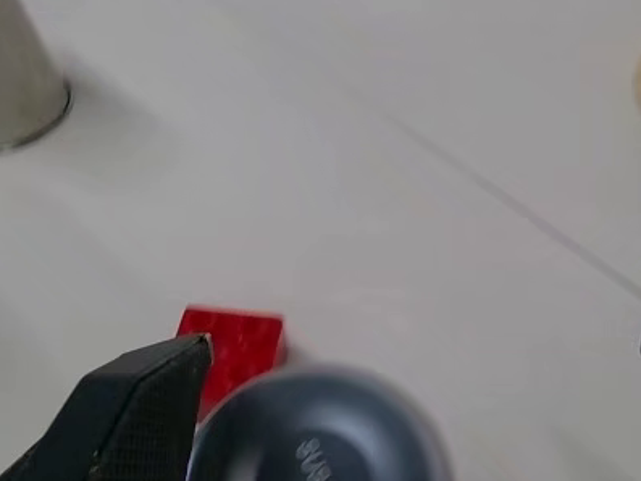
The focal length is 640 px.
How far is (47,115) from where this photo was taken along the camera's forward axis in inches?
12.92

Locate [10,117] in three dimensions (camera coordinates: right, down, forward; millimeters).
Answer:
(-146, -58, 315)

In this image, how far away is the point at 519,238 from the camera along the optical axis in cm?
27.4

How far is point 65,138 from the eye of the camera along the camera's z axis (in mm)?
327

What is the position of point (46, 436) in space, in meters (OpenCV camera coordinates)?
(-0.031, 0.022, 0.071)

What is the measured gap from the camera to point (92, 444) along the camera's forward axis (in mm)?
65

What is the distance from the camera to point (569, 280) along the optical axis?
0.258m

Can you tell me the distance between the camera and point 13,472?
0.068 metres

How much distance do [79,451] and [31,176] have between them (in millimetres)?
277

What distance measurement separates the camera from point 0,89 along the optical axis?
1.002 feet

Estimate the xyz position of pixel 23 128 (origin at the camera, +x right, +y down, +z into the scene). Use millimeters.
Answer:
(-142, -53, 321)

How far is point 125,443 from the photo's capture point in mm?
69

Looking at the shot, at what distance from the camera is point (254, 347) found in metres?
0.206
